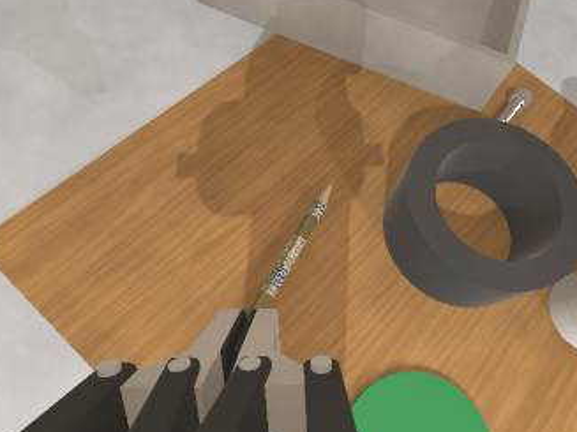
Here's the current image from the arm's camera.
Between the pencil near (292, 253) and the bolt near (516, 103), the nearer to the camera turns out to be the pencil.
Point (284, 166) appears at a camera distance of 10 in.
Of the pair point (39, 96) and point (477, 245), the one farther out is point (39, 96).
From the lens, point (216, 186) is about 10 in away.
Point (157, 87) appears at a camera distance of 11 in.
The distance from the camera to point (311, 157) comes out to 10 in.
